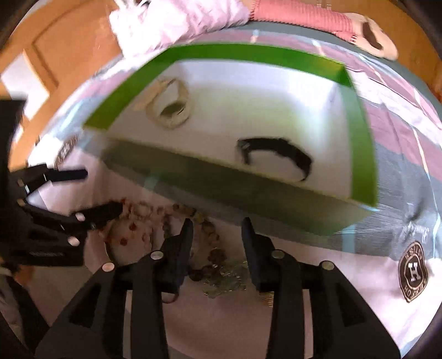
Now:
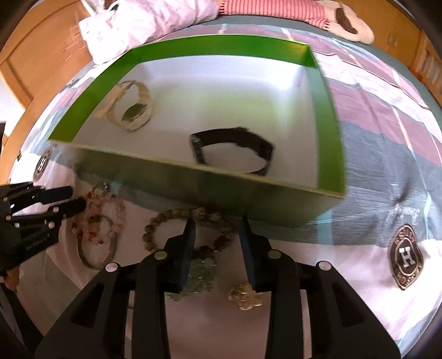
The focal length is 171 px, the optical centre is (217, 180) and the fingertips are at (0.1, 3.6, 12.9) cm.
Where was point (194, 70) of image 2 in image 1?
[231, 75]
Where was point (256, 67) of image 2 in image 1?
[292, 79]
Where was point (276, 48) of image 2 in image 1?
[311, 63]
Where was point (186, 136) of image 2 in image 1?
[231, 140]
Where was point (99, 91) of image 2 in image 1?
[136, 84]
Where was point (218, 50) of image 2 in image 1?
[254, 59]
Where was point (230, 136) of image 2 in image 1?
[273, 145]
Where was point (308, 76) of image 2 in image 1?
[342, 94]
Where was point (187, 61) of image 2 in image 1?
[224, 65]
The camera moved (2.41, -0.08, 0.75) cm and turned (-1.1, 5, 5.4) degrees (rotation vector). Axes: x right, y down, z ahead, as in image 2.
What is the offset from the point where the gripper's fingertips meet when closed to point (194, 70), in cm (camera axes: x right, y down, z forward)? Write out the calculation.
In image 1: (231, 75)
Lens distortion: too large to triangulate
Estimated depth: about 22.1 cm
Right of the camera: about -3.6 cm
Down from the camera: about -17.0 cm
From the fingertips = (right, down, depth) - fingertips = (-3.6, -17.0, 22.1) - (0.1, 3.6, 12.9) = (-3.7, -20.6, 9.2) cm
Would the fingertips close on that exact spot? no
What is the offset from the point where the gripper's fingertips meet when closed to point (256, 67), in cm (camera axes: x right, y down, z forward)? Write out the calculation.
In image 1: (292, 79)
Lens distortion: too large to triangulate
Estimated depth: about 19.3 cm
Right of the camera: about 5.3 cm
Down from the camera: about -15.6 cm
From the fingertips = (right, down, depth) - fingertips = (5.3, -15.6, 19.3) - (0.1, 3.6, 12.9) = (5.2, -19.2, 6.4) cm
Would the fingertips close on that exact spot? no
